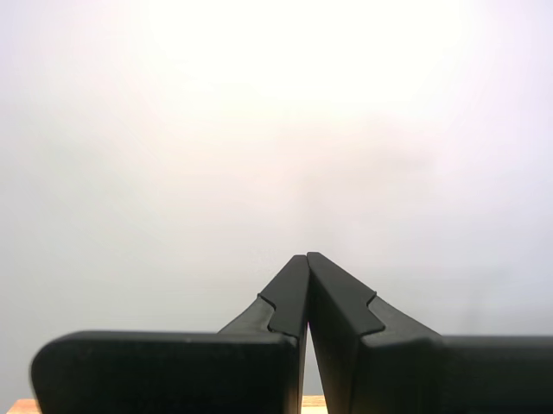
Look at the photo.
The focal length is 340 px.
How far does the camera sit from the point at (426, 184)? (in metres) 0.918 m.
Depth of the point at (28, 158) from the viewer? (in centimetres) 89.5 cm.
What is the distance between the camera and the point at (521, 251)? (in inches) 38.5 in.
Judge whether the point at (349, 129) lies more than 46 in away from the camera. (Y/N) N.
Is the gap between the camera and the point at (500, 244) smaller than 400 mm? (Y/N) N.
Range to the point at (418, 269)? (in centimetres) 98.4 cm.
